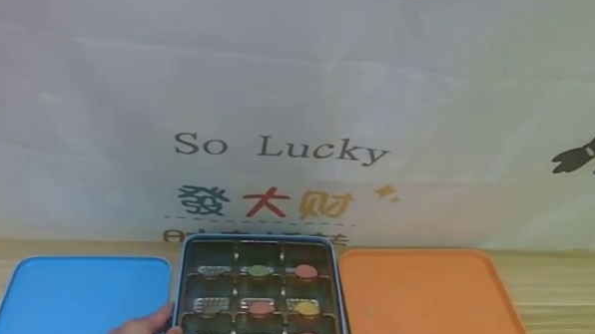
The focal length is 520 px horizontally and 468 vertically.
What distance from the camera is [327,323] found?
56.7cm

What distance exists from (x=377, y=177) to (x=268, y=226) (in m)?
0.161

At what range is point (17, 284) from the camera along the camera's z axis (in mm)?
583

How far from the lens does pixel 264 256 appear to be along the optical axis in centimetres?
63.5

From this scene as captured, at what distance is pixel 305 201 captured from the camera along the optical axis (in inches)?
23.76

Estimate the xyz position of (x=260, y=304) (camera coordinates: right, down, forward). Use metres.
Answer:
(-0.044, 0.182, 0.594)

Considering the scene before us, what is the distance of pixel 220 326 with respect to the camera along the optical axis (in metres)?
0.558

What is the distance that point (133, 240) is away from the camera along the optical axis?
665 millimetres

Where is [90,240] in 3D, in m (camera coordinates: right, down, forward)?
(-0.264, 0.104, 0.648)

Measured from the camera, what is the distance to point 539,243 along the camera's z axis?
725mm

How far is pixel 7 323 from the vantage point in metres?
0.540

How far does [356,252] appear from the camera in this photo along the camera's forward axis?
2.275 feet

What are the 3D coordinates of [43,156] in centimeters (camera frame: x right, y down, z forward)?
(-25.9, -1.2, 52.9)
